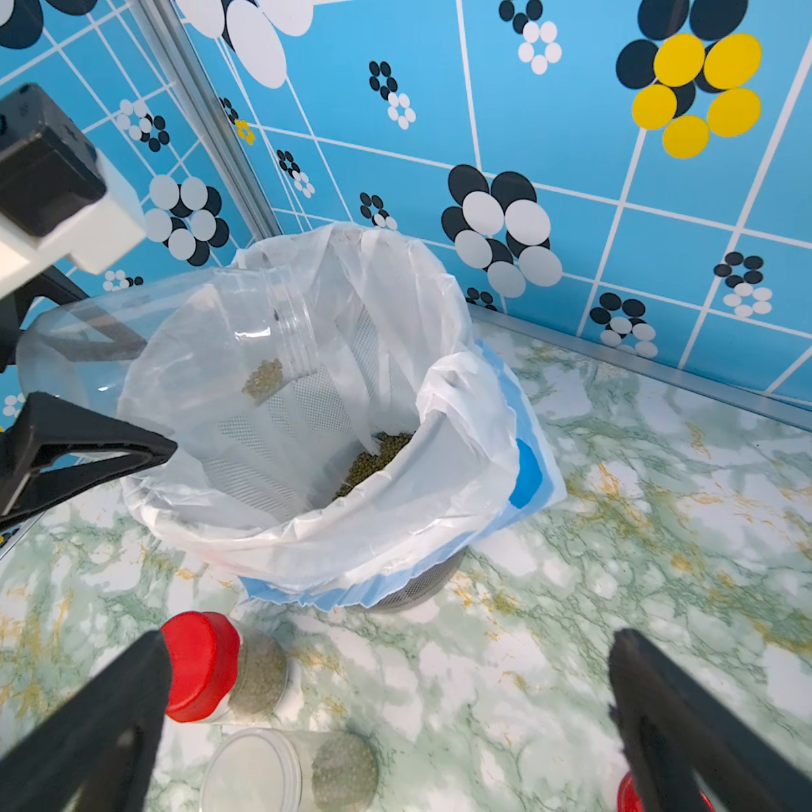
For the red lid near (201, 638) to come late in a sideways sweep across the picture, which side should the sweep start on, right or left?
(A) left (B) right
Answer: (B) right
Sweeping your eyes across from the left edge, would the red lid be seen before or after the midpoint?
(A) after (B) before
Answer: (B) before
